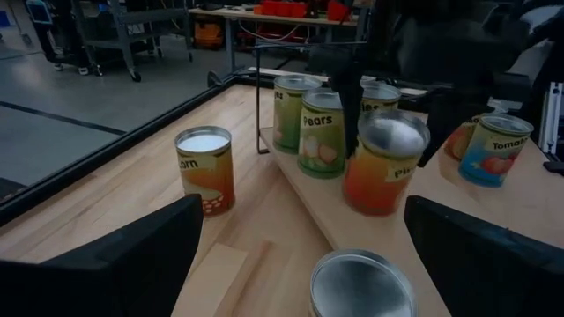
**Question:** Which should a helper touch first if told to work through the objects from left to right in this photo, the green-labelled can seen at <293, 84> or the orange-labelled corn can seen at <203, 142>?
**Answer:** the orange-labelled corn can

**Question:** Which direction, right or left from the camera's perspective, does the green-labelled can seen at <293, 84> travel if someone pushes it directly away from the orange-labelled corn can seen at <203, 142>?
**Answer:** right

